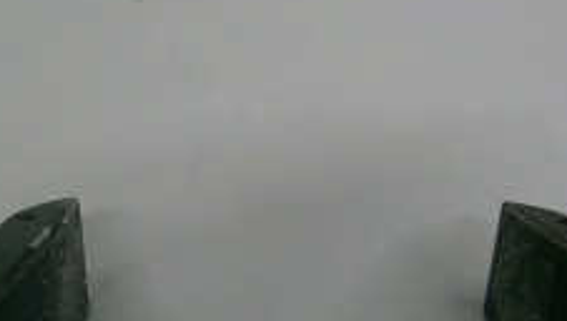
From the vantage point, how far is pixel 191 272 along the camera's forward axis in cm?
12.7

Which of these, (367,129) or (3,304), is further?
(367,129)

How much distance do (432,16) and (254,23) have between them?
5.1 centimetres

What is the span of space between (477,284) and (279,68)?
0.075 m

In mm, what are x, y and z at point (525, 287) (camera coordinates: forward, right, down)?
(92, 40, 21)

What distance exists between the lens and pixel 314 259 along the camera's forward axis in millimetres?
131

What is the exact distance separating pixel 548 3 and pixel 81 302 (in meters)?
0.149

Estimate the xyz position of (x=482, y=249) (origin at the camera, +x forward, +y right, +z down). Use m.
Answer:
(0.136, 0.048, 0.022)

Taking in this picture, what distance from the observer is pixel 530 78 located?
0.509ft

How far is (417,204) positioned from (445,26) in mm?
54

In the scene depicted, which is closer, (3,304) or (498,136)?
(3,304)

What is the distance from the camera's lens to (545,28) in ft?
0.533

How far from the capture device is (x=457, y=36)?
0.525 feet

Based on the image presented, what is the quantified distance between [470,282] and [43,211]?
97 mm

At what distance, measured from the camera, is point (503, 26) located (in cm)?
16.2

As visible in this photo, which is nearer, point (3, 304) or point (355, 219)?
point (3, 304)

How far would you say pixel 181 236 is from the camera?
5.14 inches

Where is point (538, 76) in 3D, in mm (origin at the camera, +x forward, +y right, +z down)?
(155, 68, -22)

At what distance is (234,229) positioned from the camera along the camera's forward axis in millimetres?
133

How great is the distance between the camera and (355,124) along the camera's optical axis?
149mm

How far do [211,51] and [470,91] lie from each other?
7.1cm
